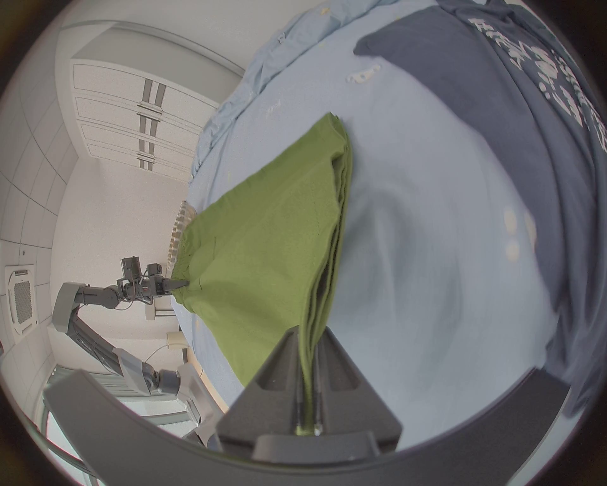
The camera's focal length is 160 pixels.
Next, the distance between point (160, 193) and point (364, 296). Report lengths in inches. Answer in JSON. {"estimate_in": 117.4}
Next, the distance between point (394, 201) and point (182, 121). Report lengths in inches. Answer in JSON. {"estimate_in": 67.9}
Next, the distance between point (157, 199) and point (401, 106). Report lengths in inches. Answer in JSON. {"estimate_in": 119.5}
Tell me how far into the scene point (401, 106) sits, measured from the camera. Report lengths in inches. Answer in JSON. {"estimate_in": 4.5}
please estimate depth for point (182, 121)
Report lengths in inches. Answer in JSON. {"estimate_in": 39.0}
